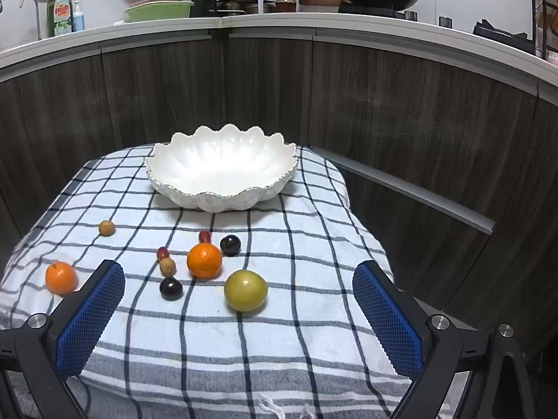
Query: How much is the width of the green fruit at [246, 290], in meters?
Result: 0.045
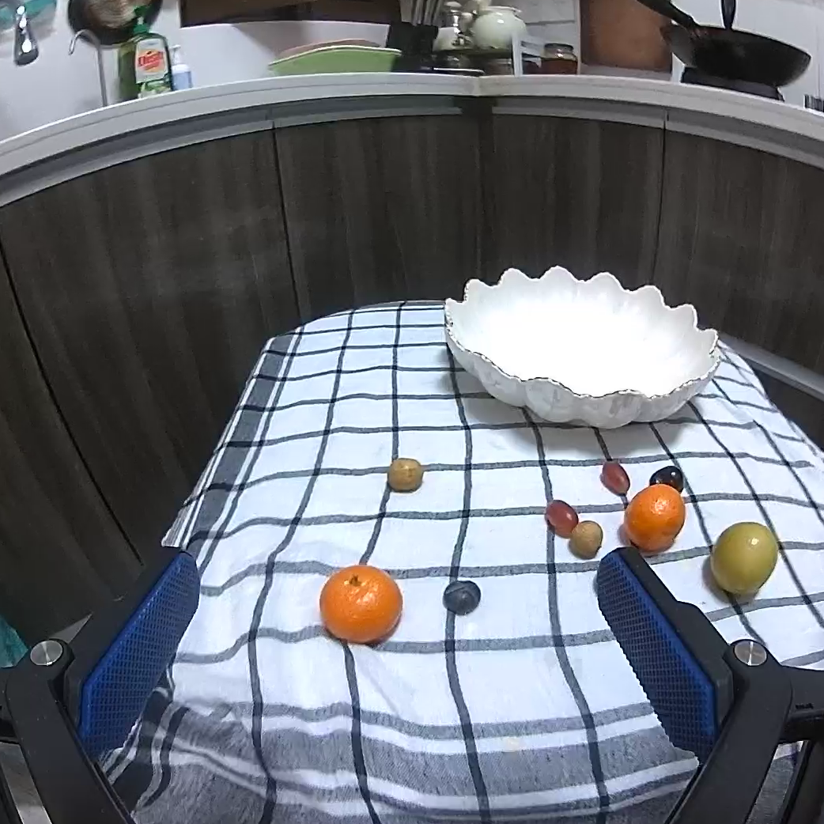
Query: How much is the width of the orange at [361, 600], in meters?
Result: 0.046
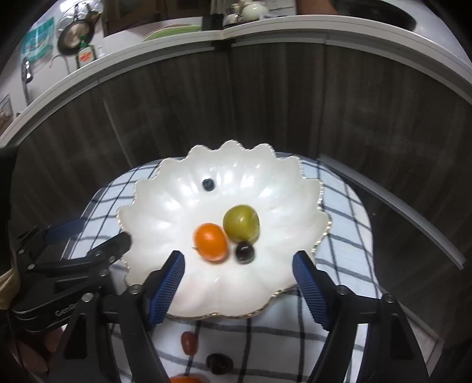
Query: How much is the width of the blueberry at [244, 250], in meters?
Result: 0.023
